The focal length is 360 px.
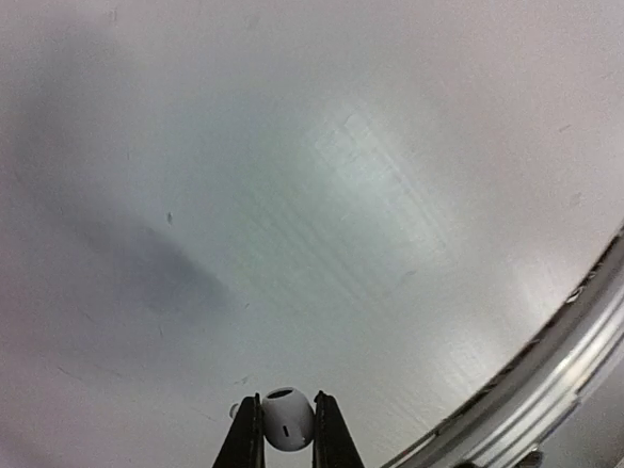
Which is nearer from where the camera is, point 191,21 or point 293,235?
point 191,21

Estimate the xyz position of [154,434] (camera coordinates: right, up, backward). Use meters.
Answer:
(-0.084, -0.110, -0.164)

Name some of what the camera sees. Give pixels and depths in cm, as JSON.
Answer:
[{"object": "white earbud", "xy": [286, 419], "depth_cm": 8.0}]

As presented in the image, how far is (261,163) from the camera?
13.6cm

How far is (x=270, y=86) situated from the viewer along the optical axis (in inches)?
5.05

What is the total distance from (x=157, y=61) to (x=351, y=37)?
7.5 centimetres

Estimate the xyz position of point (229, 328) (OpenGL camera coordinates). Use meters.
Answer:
(-0.036, -0.042, -0.154)

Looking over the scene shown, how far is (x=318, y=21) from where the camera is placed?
0.124m

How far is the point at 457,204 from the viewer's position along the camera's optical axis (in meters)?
0.161

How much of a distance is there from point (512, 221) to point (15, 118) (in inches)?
9.36

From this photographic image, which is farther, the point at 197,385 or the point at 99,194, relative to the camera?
the point at 197,385

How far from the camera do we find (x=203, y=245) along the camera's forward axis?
0.460 ft

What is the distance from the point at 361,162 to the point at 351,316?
0.070 m

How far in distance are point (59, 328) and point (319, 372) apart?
0.128 m

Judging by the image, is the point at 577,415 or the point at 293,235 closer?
the point at 293,235

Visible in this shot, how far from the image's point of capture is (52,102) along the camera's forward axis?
0.109 meters

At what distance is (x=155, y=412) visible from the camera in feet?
0.524

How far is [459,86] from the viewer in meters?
0.145
